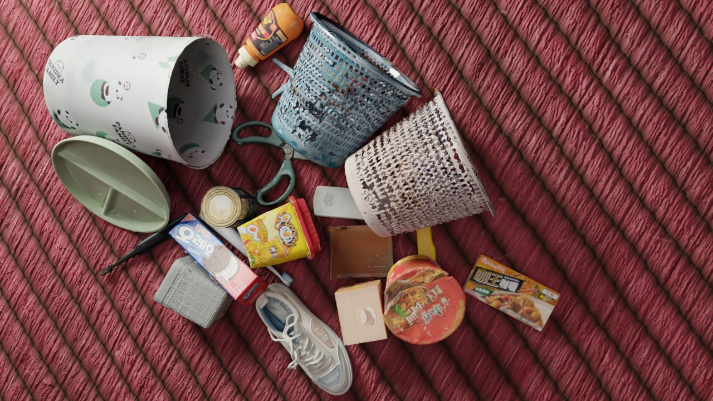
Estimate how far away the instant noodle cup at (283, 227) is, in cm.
90.9
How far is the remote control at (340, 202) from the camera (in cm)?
95.2
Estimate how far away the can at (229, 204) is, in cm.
93.4
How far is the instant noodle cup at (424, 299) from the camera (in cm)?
88.1
